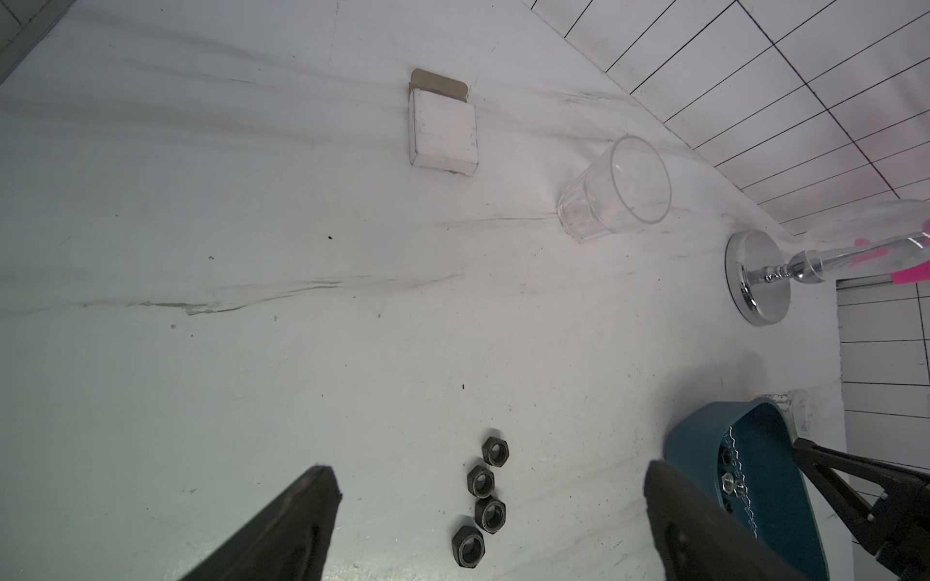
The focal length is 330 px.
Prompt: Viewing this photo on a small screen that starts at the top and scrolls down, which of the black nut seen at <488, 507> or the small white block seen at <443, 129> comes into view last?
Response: the black nut

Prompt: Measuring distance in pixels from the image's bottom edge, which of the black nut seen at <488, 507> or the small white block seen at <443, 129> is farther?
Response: the small white block

